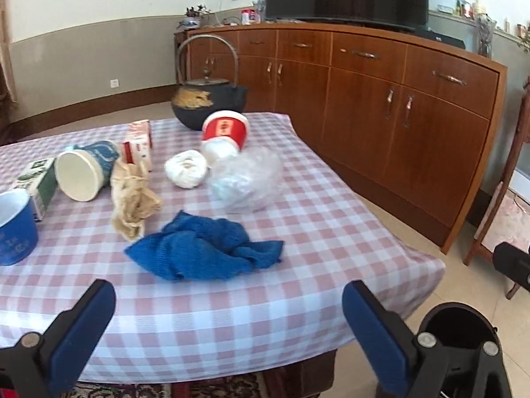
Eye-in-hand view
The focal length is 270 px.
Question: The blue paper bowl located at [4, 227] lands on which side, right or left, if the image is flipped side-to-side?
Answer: Right

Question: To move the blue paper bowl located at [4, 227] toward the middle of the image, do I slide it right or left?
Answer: Right

